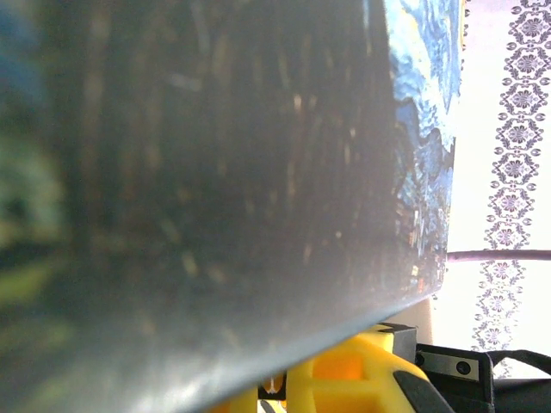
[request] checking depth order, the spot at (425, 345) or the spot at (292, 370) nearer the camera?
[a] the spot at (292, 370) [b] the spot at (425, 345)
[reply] [a] the spot at (292, 370)
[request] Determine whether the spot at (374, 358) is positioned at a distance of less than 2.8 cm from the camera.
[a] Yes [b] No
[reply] [b] No
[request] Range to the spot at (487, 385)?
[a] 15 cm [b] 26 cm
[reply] [a] 15 cm
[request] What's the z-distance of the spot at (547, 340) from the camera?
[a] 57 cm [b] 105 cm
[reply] [a] 57 cm
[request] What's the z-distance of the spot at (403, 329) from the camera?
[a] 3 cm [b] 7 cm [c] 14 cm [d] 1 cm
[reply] [c] 14 cm
